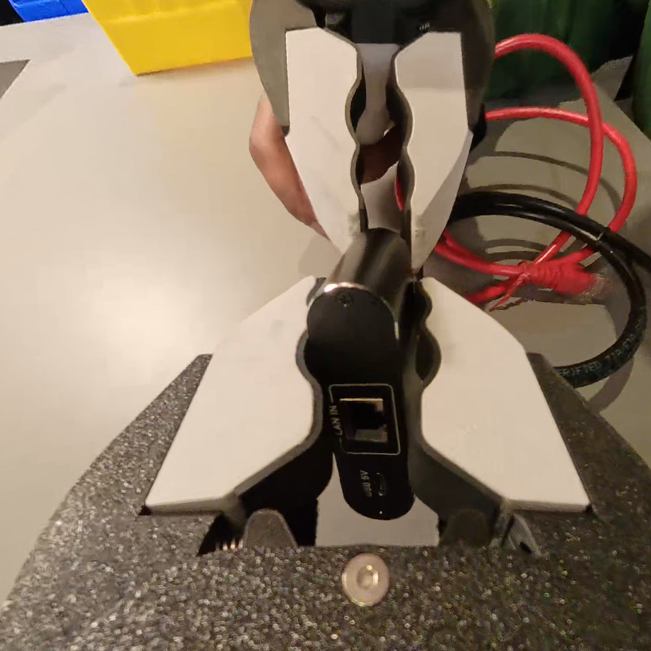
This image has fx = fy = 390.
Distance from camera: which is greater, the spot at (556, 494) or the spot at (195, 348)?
The spot at (195, 348)

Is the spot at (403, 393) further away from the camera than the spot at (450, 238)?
Nope

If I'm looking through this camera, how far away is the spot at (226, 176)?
314 millimeters

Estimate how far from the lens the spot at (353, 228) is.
136 millimeters

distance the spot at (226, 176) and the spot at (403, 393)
272 millimeters

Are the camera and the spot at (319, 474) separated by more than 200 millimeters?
Nope

